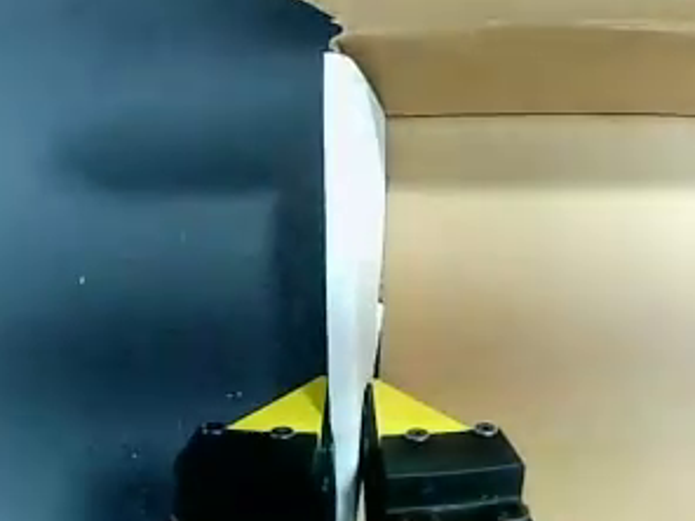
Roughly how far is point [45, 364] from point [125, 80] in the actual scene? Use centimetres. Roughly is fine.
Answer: Roughly 10 cm in a straight line.
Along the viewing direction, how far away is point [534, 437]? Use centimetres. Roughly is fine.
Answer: Around 13 cm.
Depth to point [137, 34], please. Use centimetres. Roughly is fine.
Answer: Approximately 14 cm.
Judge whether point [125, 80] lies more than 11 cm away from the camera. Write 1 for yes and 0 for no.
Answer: 1
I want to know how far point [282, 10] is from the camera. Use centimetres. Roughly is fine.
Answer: Maybe 13 cm.
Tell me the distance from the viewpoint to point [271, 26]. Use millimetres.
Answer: 129 mm.
